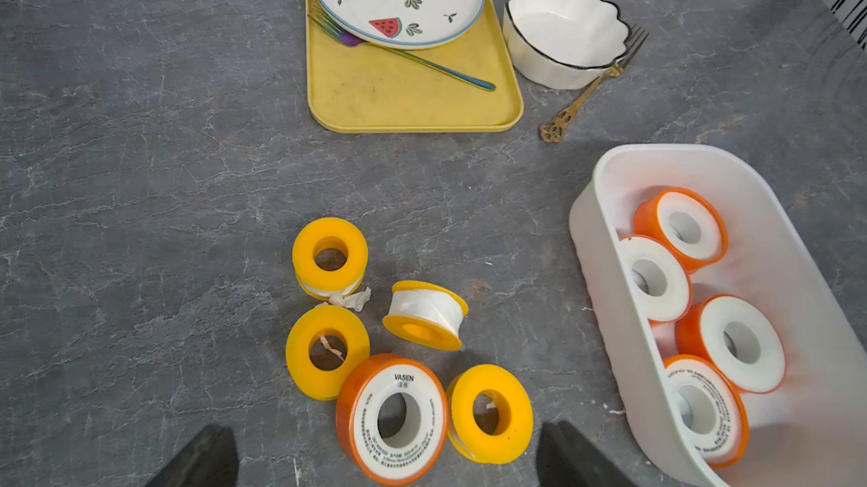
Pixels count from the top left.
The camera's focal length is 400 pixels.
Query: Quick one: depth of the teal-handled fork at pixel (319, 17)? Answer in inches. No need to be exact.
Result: 18 inches
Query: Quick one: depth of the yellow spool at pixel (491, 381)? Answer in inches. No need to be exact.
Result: 11 inches
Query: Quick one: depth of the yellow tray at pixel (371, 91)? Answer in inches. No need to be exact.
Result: 16 inches
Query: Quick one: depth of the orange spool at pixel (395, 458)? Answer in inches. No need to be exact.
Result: 10 inches
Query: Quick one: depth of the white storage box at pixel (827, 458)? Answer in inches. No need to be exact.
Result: 11 inches
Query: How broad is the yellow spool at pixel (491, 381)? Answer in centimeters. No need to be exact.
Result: 6 centimeters
